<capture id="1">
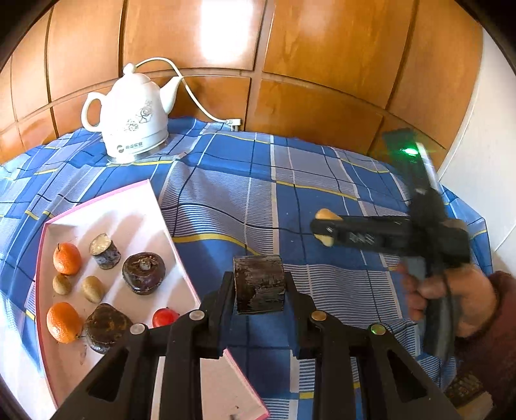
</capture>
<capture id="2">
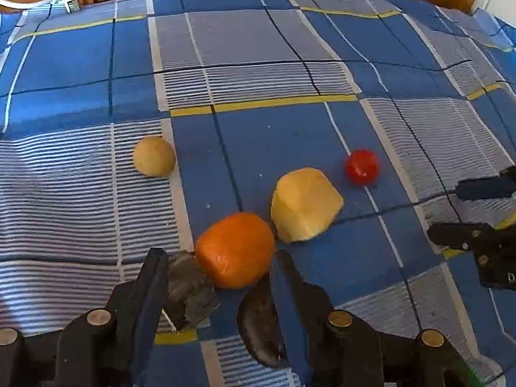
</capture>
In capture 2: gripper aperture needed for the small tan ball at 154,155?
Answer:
About 2.8 centimeters across.
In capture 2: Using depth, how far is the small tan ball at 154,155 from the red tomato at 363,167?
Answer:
Roughly 14.0 centimeters in a straight line.
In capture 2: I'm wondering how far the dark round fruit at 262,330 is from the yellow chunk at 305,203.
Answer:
Around 7.6 centimeters.
